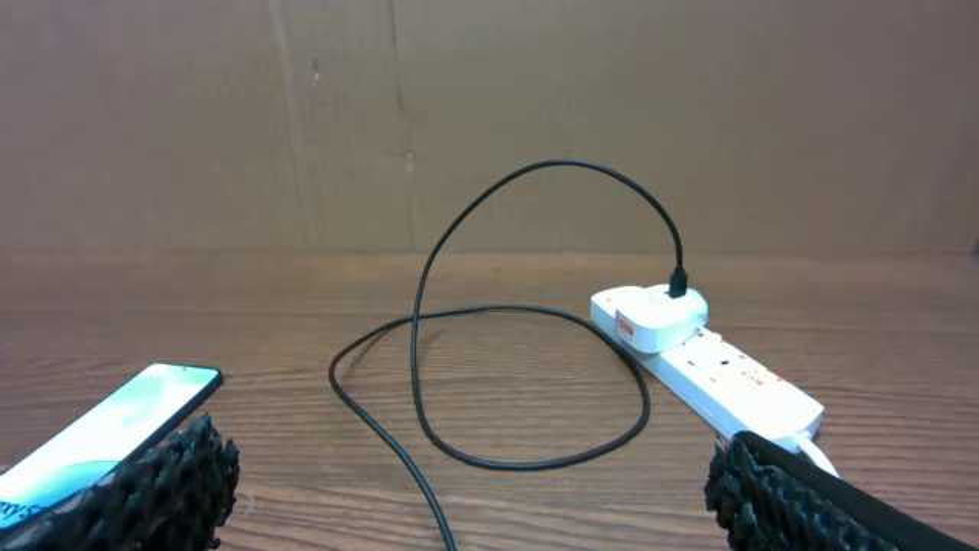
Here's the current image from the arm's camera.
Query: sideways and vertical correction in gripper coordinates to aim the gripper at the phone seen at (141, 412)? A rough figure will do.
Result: 10 inches left; 7 inches down.
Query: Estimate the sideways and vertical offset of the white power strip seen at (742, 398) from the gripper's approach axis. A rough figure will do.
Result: 7 inches right; 6 inches down.
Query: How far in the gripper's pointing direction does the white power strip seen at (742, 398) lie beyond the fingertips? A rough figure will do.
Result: 8 inches.
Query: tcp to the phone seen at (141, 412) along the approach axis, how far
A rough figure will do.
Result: 9 inches.
